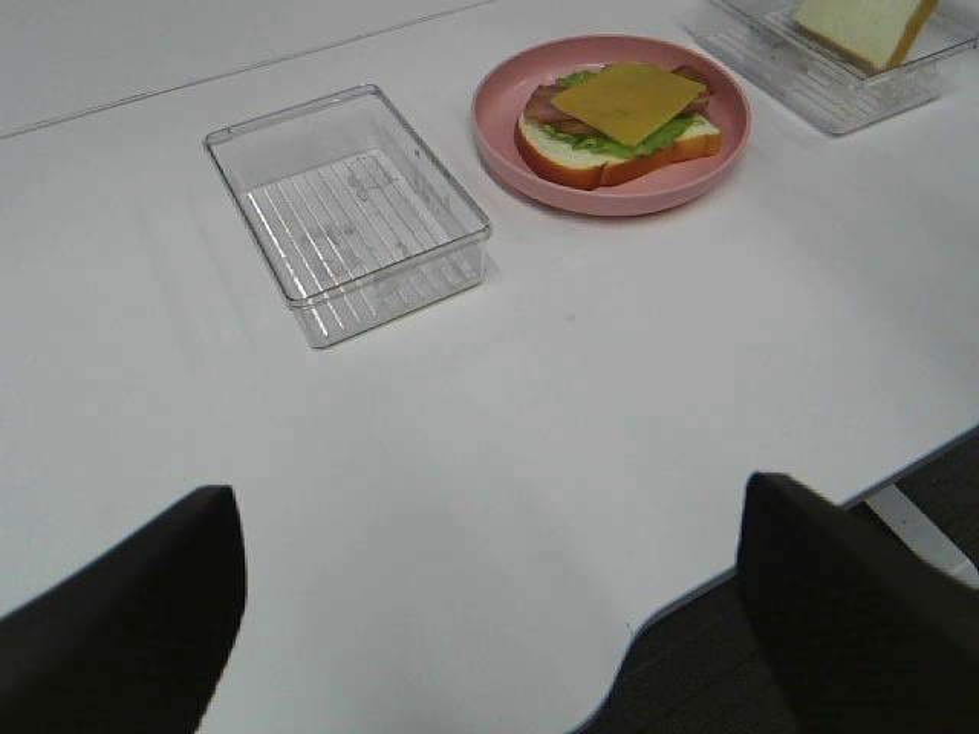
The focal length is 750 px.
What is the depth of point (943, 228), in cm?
52.2
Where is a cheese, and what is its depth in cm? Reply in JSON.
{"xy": [627, 100], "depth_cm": 56.7}
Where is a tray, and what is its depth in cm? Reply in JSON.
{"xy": [369, 233], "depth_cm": 53.4}
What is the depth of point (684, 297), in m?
0.486
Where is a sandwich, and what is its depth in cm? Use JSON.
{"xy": [606, 126], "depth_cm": 55.2}
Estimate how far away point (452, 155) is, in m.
0.591
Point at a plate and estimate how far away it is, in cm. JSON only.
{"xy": [505, 90], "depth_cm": 62.1}
